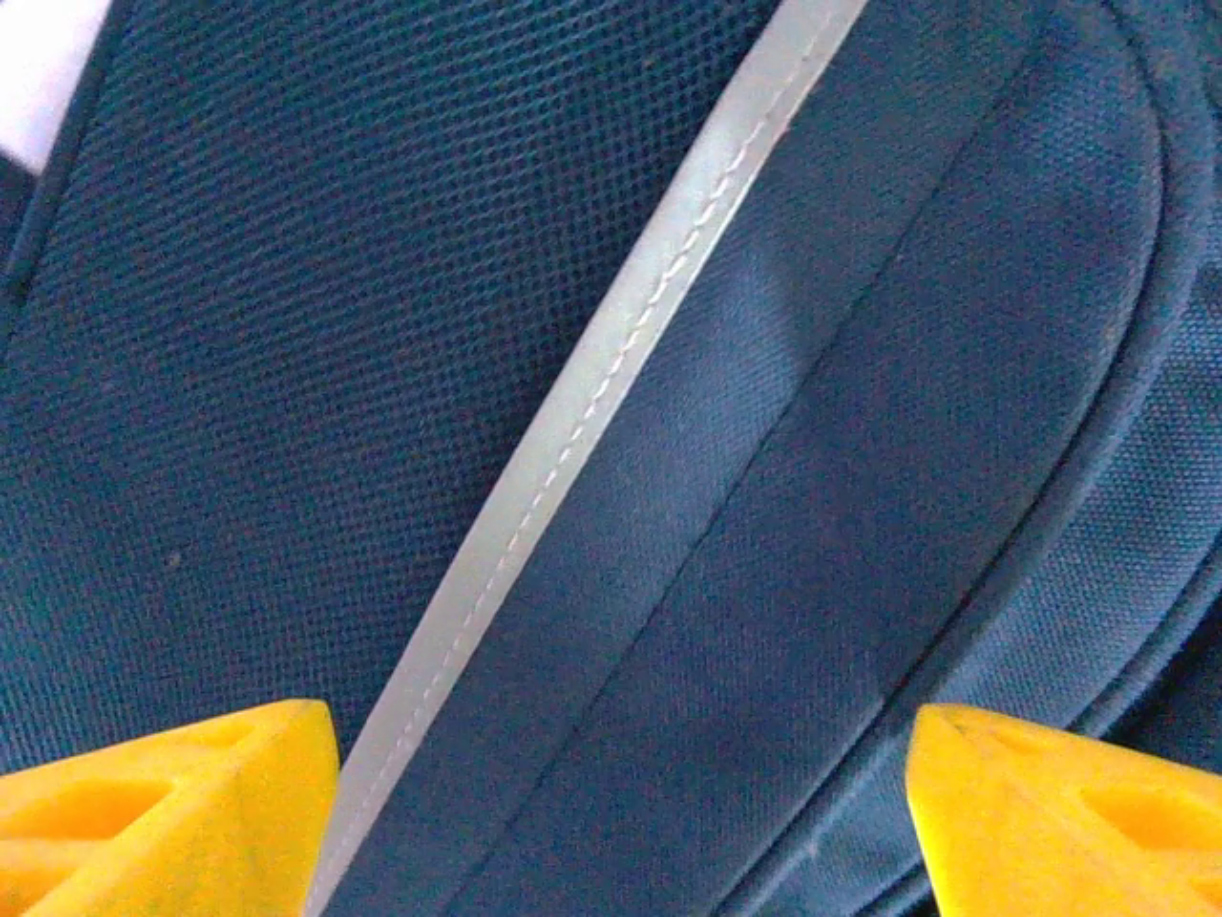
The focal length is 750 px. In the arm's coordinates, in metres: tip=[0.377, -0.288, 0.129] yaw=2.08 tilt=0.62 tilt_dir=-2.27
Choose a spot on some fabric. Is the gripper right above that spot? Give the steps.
Fabric: pixel (289, 383)
Spot straight below the gripper: (639, 673)
Gap right in the picture ≈ -0.053 m
Gap up in the picture ≈ 0.041 m
Picture right, in the arm's axes = (cos(yaw), sin(yaw)) = (cos(2.08), sin(2.08)) = (-0.487, 0.873)
Picture up, in the arm's axes = (-sin(yaw), cos(yaw)) = (-0.873, -0.487)
Move = gap right × picture right + gap up × picture up = -0.053 × (-0.487, 0.873) + 0.041 × (-0.873, -0.487) = (-0.010, -0.066) m
Target = tip + move = (0.377, -0.288) + (-0.010, -0.066) = (0.367, -0.354) m
Length of the move = √((-0.010)² + (-0.066)²) = 0.067 m
Lined up (within 0.02 m)? 0.067 ≥ 0.02, so no
